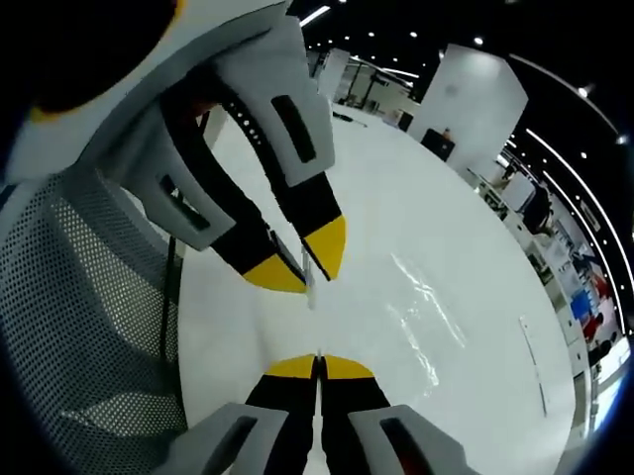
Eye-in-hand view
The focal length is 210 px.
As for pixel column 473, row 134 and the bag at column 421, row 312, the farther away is pixel column 473, row 134.
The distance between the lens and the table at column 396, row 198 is 41.7 centimeters.
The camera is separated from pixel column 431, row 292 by 26.1 centimeters.
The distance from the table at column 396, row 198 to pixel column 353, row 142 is 32.4 centimeters.
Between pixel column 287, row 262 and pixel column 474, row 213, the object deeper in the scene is pixel column 474, row 213.
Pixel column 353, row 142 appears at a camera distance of 61.9 centimeters.
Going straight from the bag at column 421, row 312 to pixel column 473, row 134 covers 218.6 centimeters.
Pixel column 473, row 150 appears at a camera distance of 148.1 centimeters.
